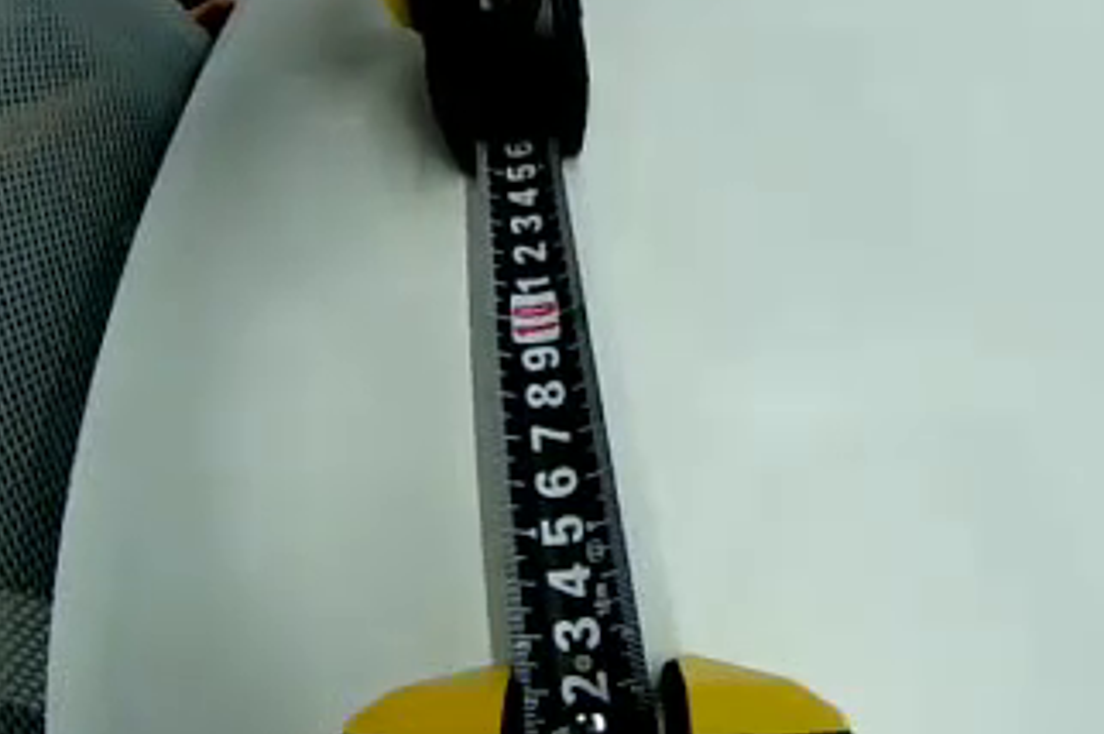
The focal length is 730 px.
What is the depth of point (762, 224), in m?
0.19
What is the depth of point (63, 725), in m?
0.11
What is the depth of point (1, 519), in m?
0.15
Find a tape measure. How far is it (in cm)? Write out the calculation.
Location: (557, 533)
Edges: (484, 486), (610, 468)
Size in pixels = sqrt((610 - 484)**2 + (486 - 468)**2) = 127 px
True size ~ 2.4 cm
Distance from the camera = focal length * true size / size in pixels = 730 * 2.4 / 127 = 13.8 cm
